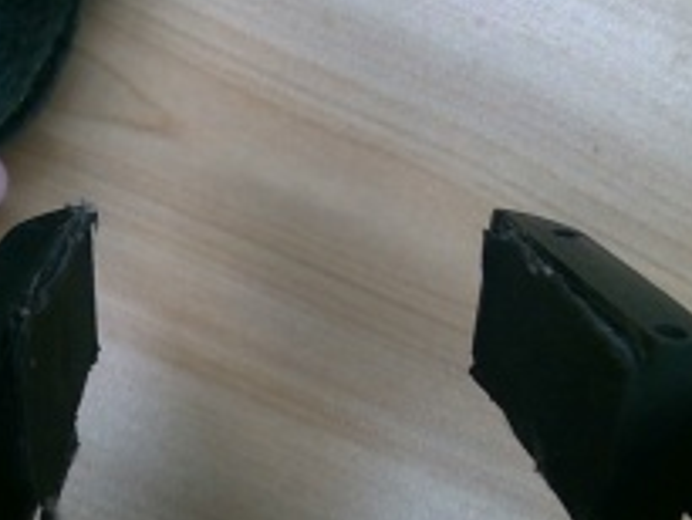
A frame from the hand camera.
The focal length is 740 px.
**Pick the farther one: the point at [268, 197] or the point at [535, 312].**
the point at [268, 197]

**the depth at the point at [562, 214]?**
approx. 14.6 cm

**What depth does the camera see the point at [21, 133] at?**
approx. 13.2 cm

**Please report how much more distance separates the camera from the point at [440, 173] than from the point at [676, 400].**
approx. 6.7 cm

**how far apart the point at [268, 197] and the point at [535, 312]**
approx. 6.4 cm

